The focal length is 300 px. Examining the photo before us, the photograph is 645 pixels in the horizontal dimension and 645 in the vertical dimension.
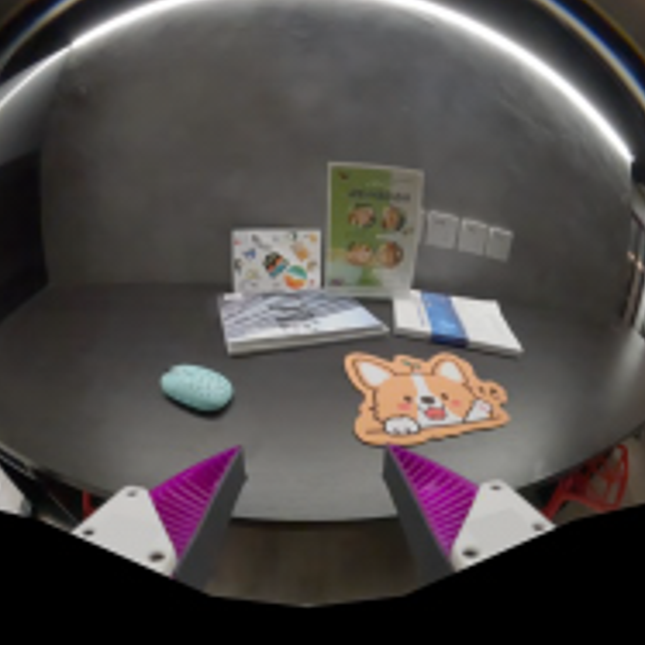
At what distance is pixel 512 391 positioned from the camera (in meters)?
0.444

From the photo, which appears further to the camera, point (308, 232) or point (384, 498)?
point (308, 232)

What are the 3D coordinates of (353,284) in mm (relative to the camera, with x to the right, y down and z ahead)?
(74, -90, 709)

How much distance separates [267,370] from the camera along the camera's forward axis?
1.470 ft

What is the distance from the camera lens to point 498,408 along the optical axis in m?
0.400

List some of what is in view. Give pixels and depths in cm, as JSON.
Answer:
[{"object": "upright green-and-white card", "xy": [374, 225], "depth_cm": 64.5}, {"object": "dark table", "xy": [284, 415], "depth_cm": 36.8}, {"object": "pale teal mouse", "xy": [194, 388], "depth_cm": 34.7}, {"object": "corgi-shaped mouse mat", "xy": [415, 394], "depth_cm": 42.1}, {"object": "blue-and-white book", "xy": [453, 319], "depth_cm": 62.9}, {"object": "small box", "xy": [270, 260], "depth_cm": 69.5}]

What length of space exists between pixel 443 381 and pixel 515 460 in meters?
0.185

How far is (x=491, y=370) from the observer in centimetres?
50.0

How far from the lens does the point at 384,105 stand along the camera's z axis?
0.578 metres

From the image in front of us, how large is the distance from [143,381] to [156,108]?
0.669m

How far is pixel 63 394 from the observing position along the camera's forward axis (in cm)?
32.0

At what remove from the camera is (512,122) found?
58.0 centimetres

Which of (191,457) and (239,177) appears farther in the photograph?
(239,177)

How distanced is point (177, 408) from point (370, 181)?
1.865ft

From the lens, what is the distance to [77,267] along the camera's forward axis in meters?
0.682

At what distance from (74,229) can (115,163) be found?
0.244 meters

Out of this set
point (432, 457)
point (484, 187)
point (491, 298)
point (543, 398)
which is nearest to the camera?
point (432, 457)

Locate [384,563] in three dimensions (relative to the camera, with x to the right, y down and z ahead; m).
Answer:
(0.274, 0.990, 0.922)
